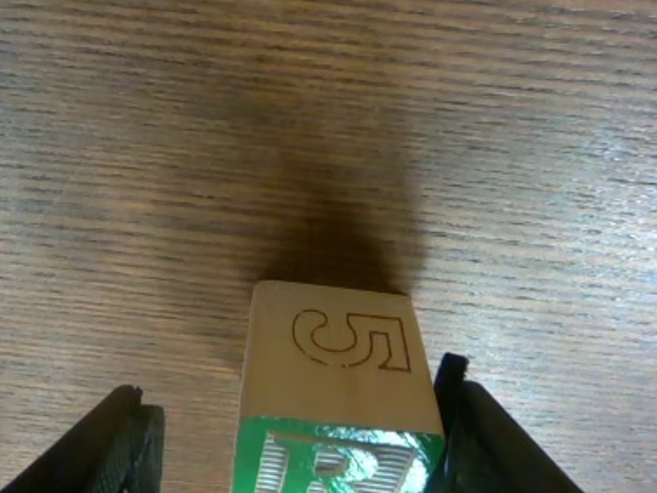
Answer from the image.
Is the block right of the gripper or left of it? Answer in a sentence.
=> That's right.
